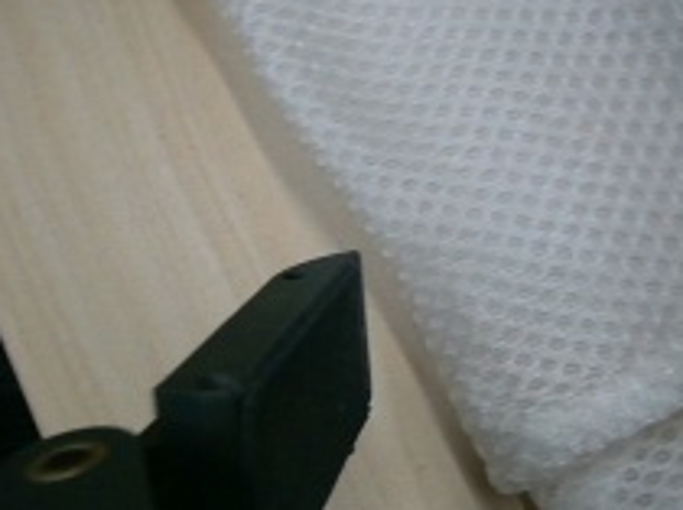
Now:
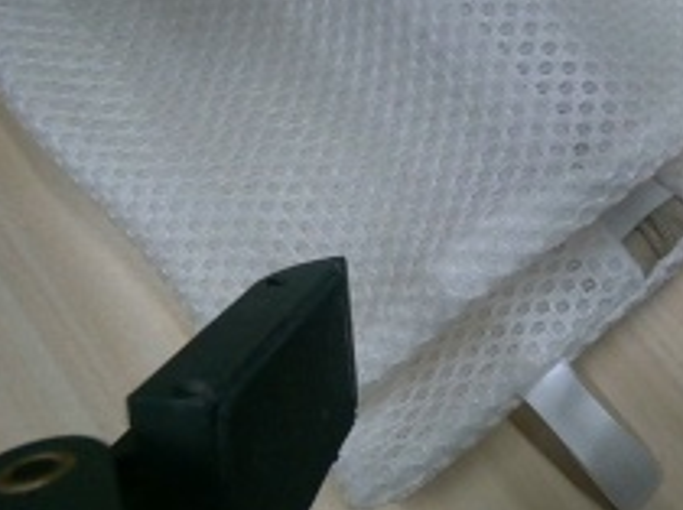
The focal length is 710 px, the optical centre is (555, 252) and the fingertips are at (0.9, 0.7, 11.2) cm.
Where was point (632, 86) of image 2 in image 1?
out of view
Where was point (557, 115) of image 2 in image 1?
out of view
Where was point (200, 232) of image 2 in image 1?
[446, 239]
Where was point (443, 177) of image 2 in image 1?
out of view
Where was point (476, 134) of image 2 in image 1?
out of view
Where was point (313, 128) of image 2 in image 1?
[580, 140]
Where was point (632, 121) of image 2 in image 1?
out of view
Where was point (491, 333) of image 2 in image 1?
out of view
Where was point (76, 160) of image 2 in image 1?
[321, 139]
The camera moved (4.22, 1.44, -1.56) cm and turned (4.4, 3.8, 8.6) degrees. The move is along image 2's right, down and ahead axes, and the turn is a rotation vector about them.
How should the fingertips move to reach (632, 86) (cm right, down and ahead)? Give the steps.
In image 1: out of view, so can't triangulate
Depth by eye ≈ 13.8 cm
Right of the camera = (x - centre x) * depth / focal length = (632 - 555) * 13.8 / 710 = 1.5 cm
Down from the camera = (y - centre y) * depth / focal length = (86 - 252) * 13.8 / 710 = -3.2 cm
Offset = (right, down, depth) - fingertips = (1.5, -3.2, 13.8) - (0.9, 0.7, 11.2) = (0.6, -3.9, 2.6) cm
Would the fingertips close on that exact spot? no
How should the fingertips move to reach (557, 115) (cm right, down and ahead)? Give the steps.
In image 1: out of view, so can't triangulate
Depth by eye ≈ 13.8 cm
Right of the camera = (x - centre x) * depth / focal length = (557 - 555) * 13.8 / 710 = 0.0 cm
Down from the camera = (y - centre y) * depth / focal length = (115 - 252) * 13.8 / 710 = -2.7 cm
Offset = (right, down, depth) - fingertips = (0.0, -2.7, 13.8) - (0.9, 0.7, 11.2) = (-0.9, -3.4, 2.6) cm
Would the fingertips close on that exact spot? no
